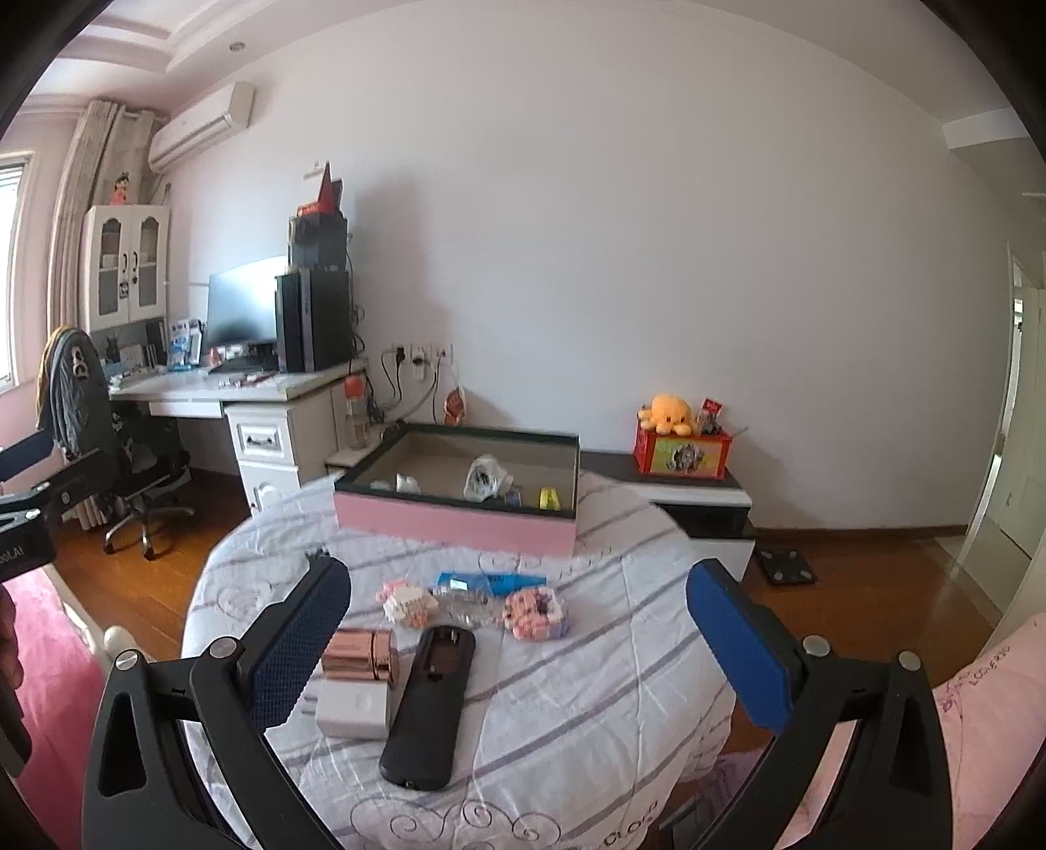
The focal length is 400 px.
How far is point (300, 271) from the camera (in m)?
1.13
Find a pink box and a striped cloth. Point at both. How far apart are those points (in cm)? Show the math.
Pink box: at (437, 456), depth ≈ 65.1 cm
Striped cloth: at (579, 733), depth ≈ 21.8 cm
Difference in the image plane ≈ 24.5 cm
Depth difference = 65.1 − 21.8 = 43.3 cm
Distance = √(difference in the image plane² + depth difference²) = √(24.5² + 43.3²) = 49.8 cm
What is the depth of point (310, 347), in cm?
122.8
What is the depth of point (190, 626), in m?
0.26
